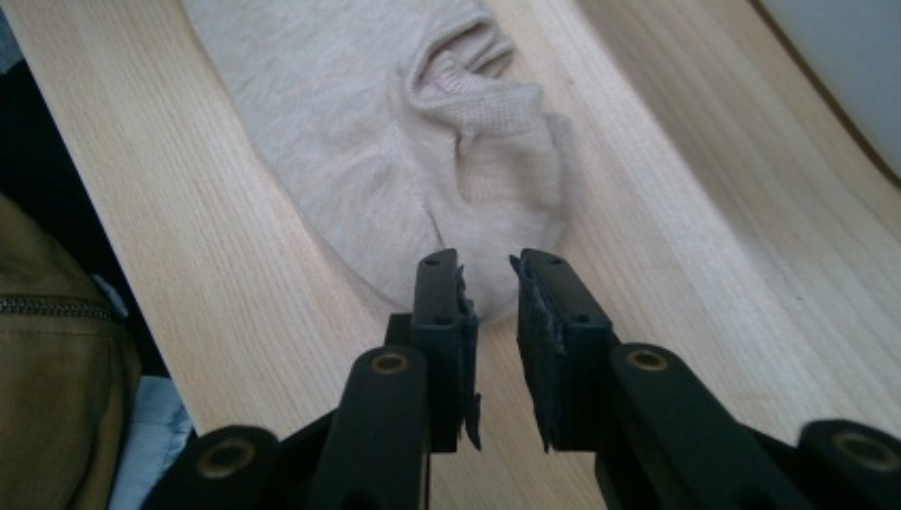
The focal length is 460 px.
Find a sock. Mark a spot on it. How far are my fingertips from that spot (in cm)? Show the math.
Where the fingertips would meet: at (486, 281), depth ≈ 11.2 cm
Sock: at (426, 160), depth ≈ 14.9 cm
Ahead = object depth - fingertip depth = 14.9 - 11.2 = 3.7 cm
Right of the fingertips ≈ -1.6 cm
Down from the fingertips ≈ -3.7 cm
Distance = √(ahead² + right² + down²) = √(3.7² + (-1.6)² + (-3.7)²) = 5.5 cm
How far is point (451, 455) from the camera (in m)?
0.139
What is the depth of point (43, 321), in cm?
19.7
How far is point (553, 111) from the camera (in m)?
0.147
